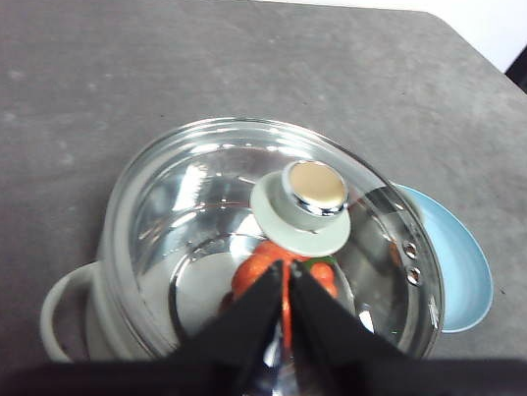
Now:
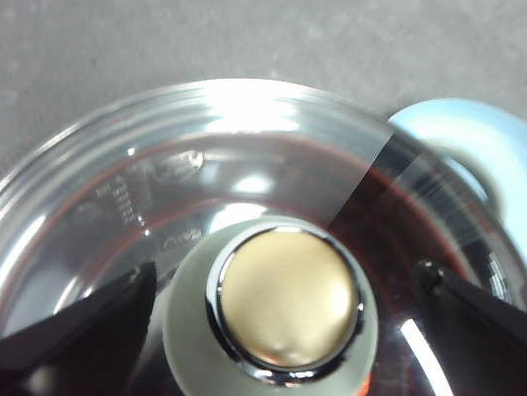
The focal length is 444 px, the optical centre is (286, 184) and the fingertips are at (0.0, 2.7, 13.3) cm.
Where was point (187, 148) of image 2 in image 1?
[245, 154]
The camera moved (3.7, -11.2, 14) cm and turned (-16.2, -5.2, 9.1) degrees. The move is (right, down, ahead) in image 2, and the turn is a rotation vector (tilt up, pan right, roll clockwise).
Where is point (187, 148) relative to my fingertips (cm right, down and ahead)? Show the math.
Same point in image 1: (245, 154)
Lens distortion: small
Without the rotation = (245, 154) rotated by (16.2, 5.2, -9.1) degrees = (269, 27)
Shift in y = 27 − 148 = -121 px
Pixels from centre = 27 − 184 = -157 px
Depth = (focal length × move down − pixels from centre × move ahead) / shift = (444 × (-11.2) − (-157) × 14) / (-121) = (-4972.8 − (-2198)) / (-121) = -2774.8 / (-121) = 22.9 cm
Right of the camera = (x − centre x) × depth / focal length = (187 − 286) × 22.9 / 444 = -5.1 cm
Down from the camera = (y − centre y) × depth / focal length = (148 − 184) × 22.9 / 444 = -1.9 cm
Offset = (right, down, depth) − fingertips = (-5.1, -1.9, 22.9) − (0.0, 2.7, 13.3) = (-5.1, -4.6, 9.6) cm
Between the fingers? no
